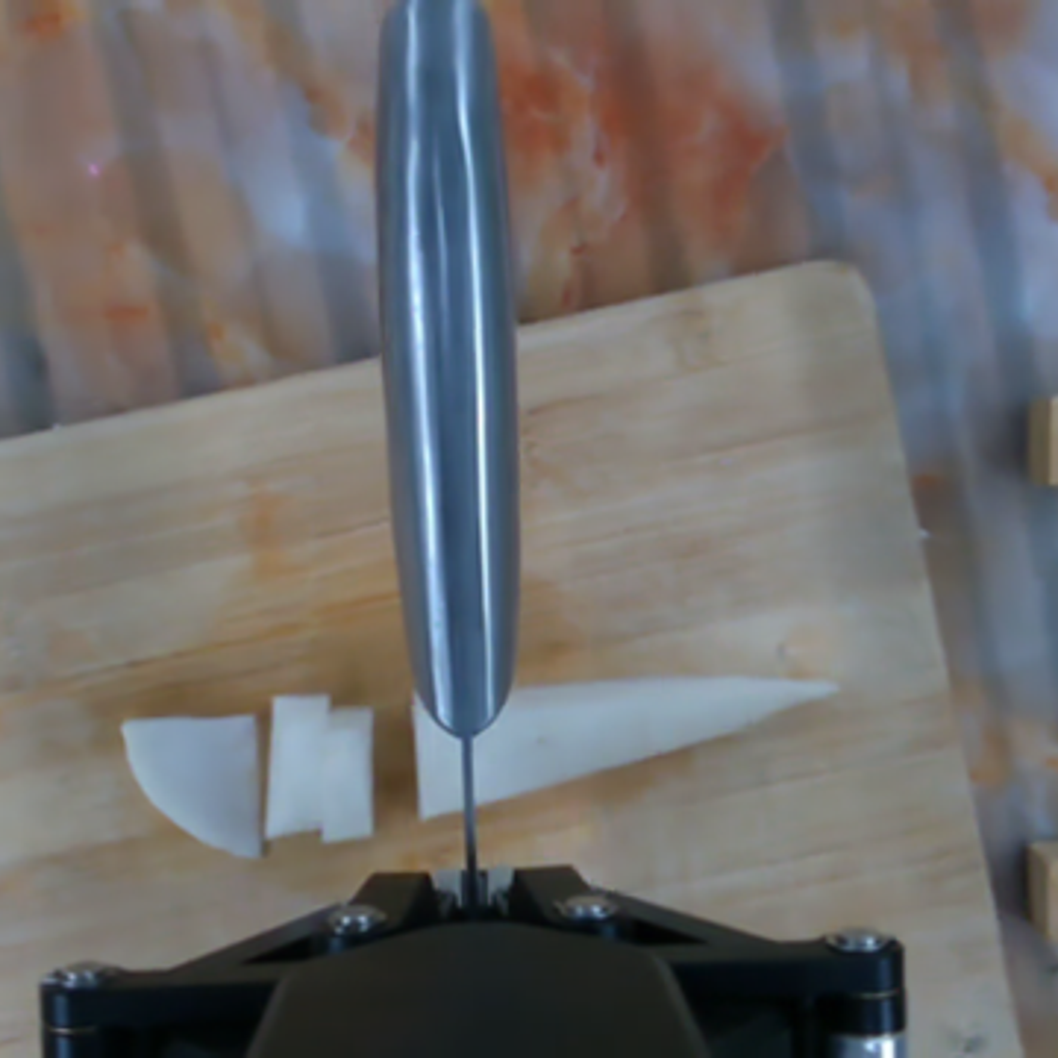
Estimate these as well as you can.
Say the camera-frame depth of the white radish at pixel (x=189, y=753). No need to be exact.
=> 32 centimeters.
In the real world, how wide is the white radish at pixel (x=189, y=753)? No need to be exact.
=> 3 centimeters.
